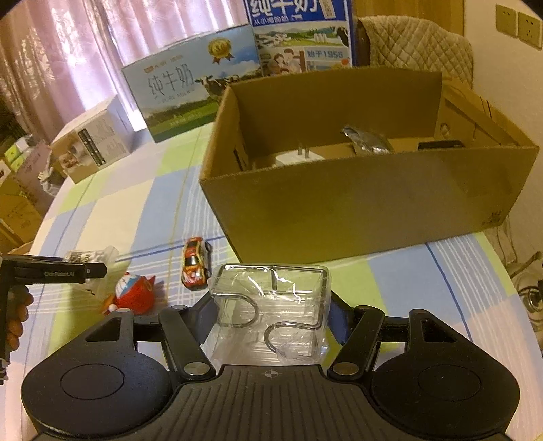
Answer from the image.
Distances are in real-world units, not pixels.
How far is the spot at (212, 249) to the spot at (347, 128)? 0.244 m
How far is the spot at (251, 392) to the spot at (303, 309)? 0.077 m
How far is the spot at (254, 383) to the spot at (484, 171)? 0.237 m
What's the range from the camera to the spot at (212, 249)? 0.295 m
How far back from the lens is the spot at (323, 298)? 0.123 m
